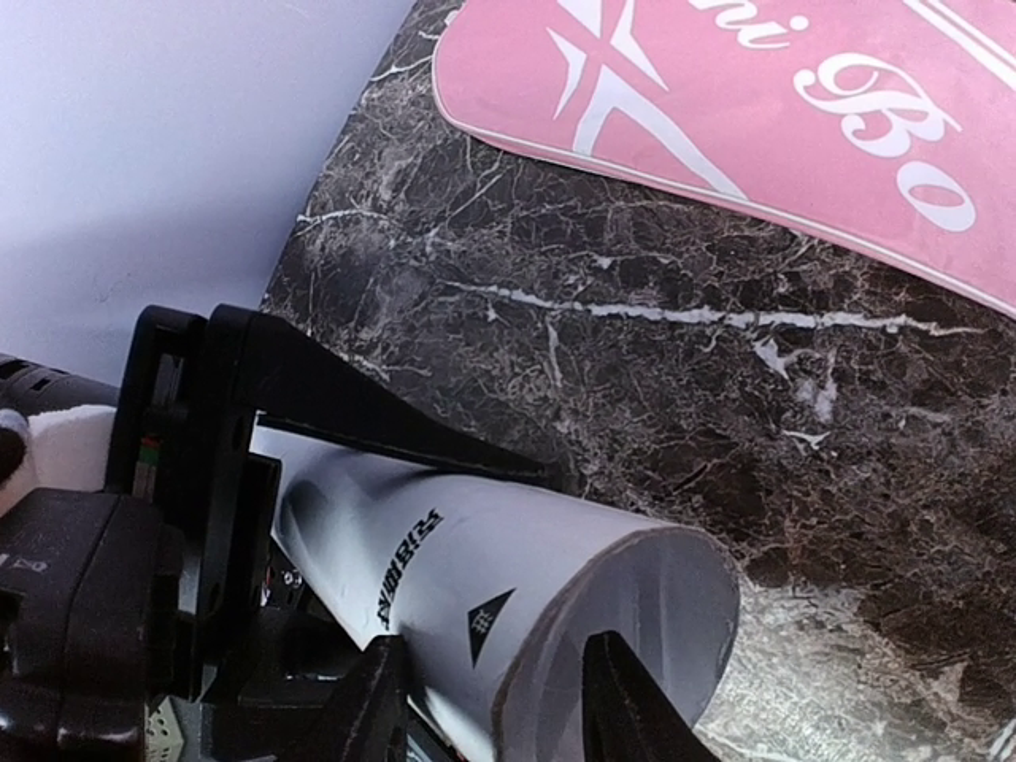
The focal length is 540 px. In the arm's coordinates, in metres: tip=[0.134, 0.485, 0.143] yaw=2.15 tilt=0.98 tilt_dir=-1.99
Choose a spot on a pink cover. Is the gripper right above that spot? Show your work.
Pink cover: pixel (851, 123)
Where the gripper would land: (495, 658)
Offset right in the image ≈ 0.099 m
Offset up in the image ≈ 0.180 m
Image right, in the arm's axes = (cos(yaw), sin(yaw)) = (cos(2.15), sin(2.15)) = (-0.547, 0.837)
Image up, in the arm's axes = (-sin(yaw), cos(yaw)) = (-0.837, -0.547)
Move = offset right × image right + offset up × image up = 0.099 × (-0.547, 0.837) + 0.180 × (-0.837, -0.547) = (-0.205, -0.016) m
New position = tip + move = (0.134, 0.485) + (-0.205, -0.016) = (-0.071, 0.469) m
Length of the move = √((-0.205)² + (-0.016)²) = 0.206 m
Lined up (within 0.02 m)? 0.206 ≥ 0.02, so no
